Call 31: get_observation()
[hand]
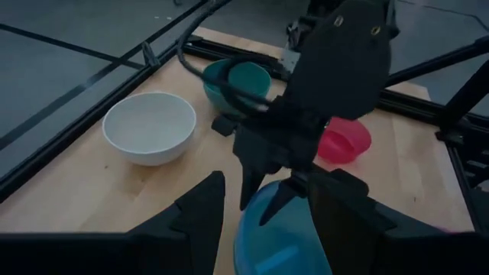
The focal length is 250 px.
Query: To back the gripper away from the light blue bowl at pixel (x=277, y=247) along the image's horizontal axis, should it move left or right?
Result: left
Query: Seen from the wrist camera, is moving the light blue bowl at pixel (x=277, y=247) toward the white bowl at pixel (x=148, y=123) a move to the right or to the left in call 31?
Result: left
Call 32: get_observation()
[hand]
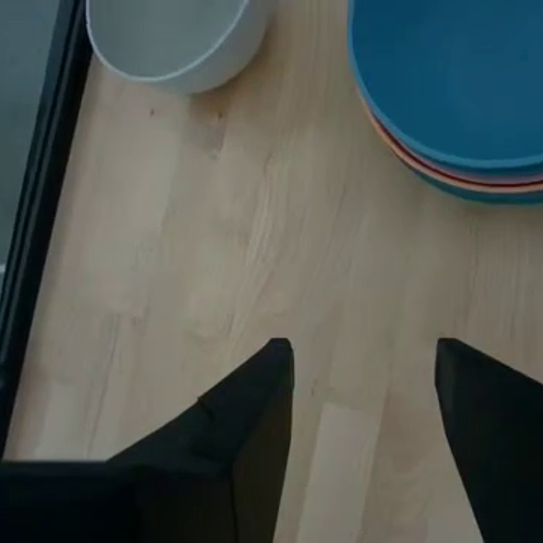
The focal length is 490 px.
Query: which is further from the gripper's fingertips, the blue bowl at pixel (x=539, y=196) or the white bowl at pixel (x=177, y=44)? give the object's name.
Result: the white bowl
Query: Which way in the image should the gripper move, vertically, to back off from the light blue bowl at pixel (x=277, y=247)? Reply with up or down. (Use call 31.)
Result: up
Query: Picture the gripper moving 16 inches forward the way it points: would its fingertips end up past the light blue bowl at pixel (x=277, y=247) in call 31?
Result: yep
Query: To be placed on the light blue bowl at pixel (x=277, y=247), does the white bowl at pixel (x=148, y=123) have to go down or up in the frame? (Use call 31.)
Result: down
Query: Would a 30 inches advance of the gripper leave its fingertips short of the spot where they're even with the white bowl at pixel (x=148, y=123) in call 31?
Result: nope
